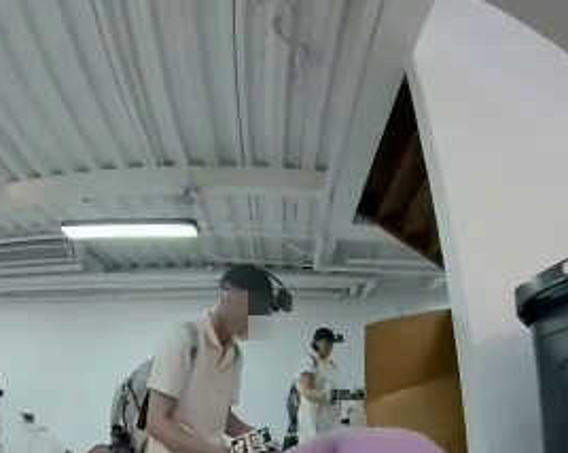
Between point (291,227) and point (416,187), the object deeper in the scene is point (291,227).
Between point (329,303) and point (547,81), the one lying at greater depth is point (329,303).
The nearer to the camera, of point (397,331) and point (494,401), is point (494,401).
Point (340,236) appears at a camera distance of 2.9m.
